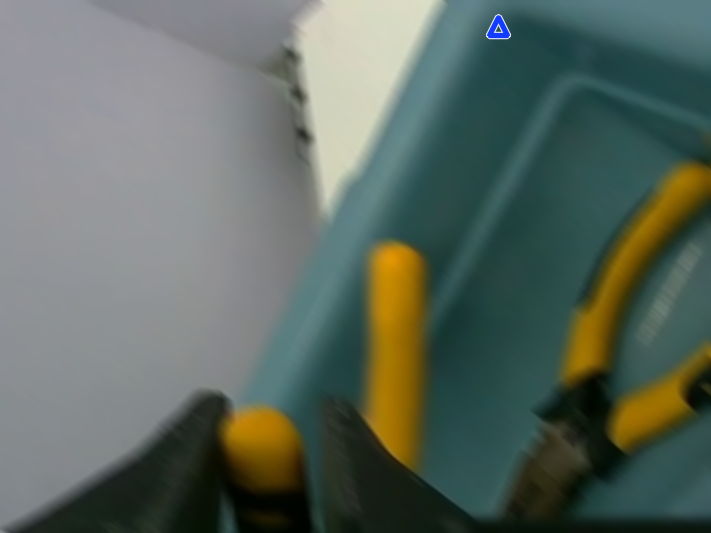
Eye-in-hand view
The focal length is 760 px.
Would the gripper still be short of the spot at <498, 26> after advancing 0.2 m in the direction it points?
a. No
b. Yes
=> a.
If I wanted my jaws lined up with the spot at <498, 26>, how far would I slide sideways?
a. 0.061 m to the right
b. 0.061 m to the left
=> a.
